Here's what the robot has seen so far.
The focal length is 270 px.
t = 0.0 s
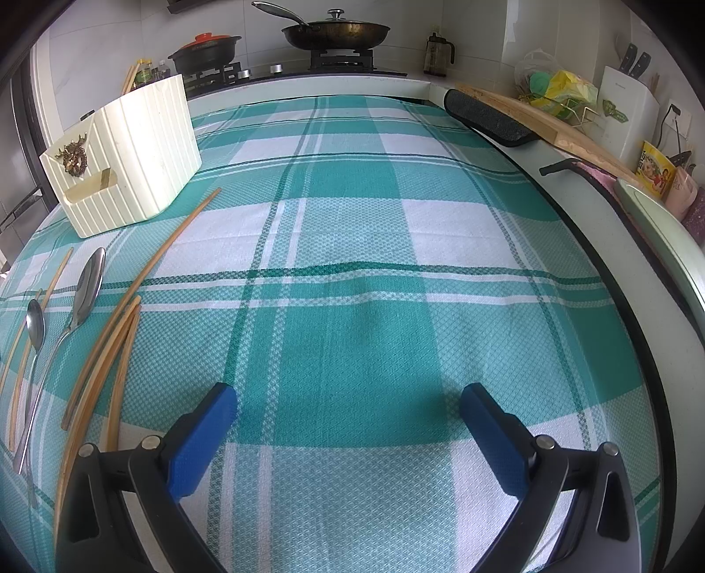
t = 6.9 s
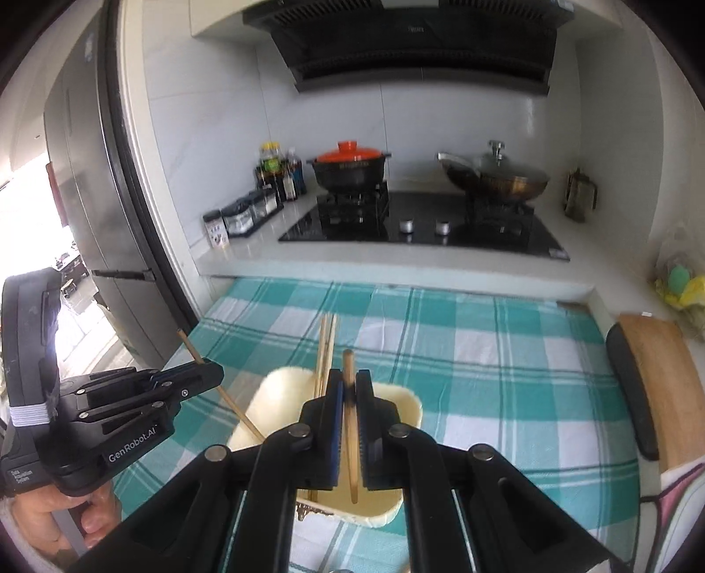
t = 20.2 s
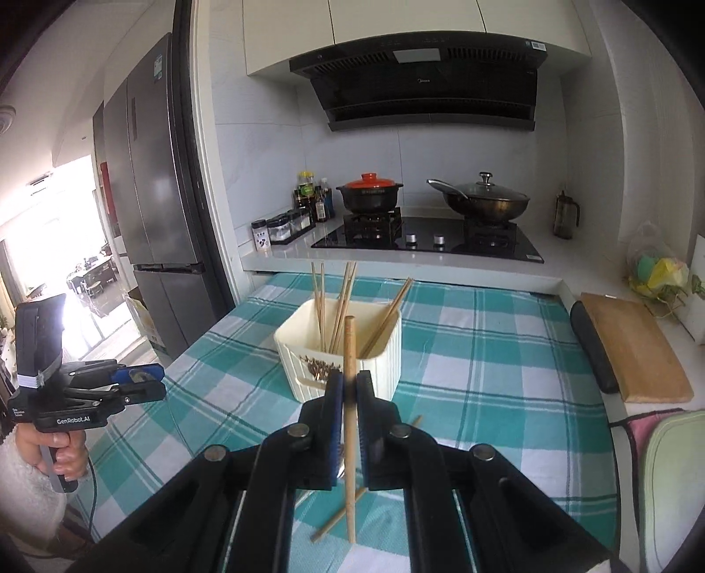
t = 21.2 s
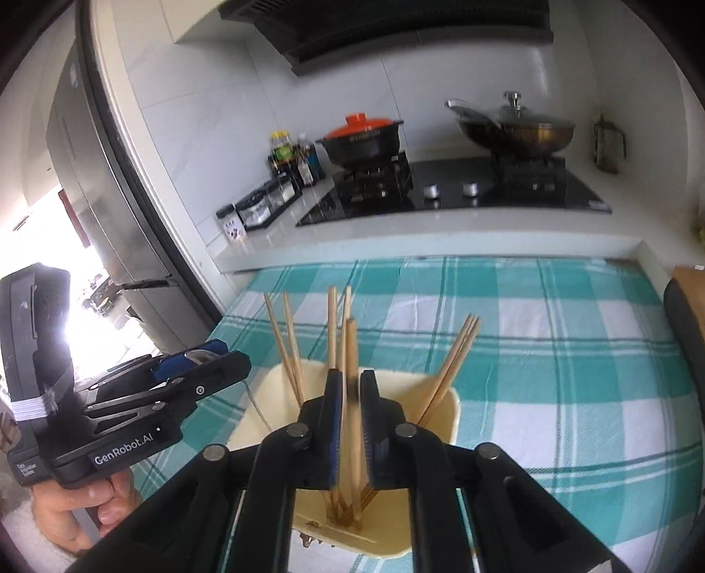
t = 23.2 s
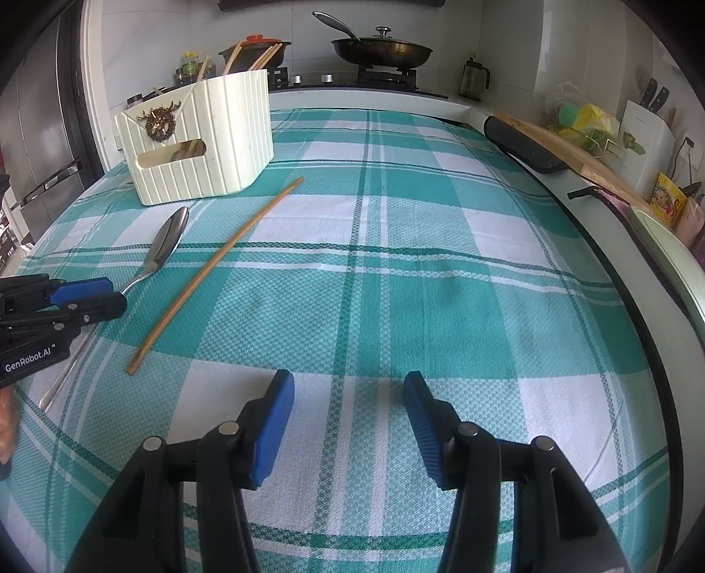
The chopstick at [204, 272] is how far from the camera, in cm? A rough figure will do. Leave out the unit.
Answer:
17
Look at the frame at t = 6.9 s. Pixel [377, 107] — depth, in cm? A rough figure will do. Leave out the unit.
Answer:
79
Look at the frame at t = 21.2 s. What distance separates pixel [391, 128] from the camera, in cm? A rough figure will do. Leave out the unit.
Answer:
58
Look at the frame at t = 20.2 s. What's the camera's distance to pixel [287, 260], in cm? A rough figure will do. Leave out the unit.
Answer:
85
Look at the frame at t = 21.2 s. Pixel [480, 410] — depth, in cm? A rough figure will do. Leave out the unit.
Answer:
26
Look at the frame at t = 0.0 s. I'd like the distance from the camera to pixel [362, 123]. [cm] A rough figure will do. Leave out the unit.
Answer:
34
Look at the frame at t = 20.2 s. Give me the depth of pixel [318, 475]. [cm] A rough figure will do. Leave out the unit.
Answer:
6
